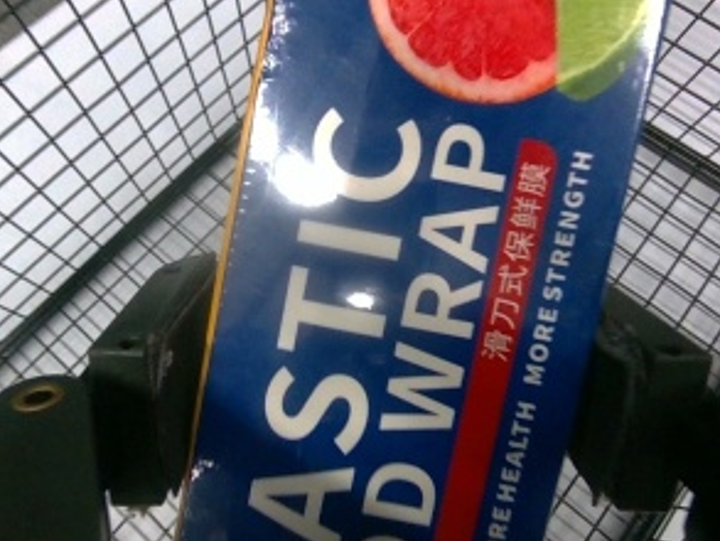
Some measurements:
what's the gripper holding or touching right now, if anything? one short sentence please it's holding a blue box of plastic food wrap between its jaws.
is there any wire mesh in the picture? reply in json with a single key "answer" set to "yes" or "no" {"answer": "yes"}
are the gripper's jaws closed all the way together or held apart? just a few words held apart
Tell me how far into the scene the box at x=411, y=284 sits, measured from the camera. 64 millimeters.
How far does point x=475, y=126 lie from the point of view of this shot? 62 millimeters.
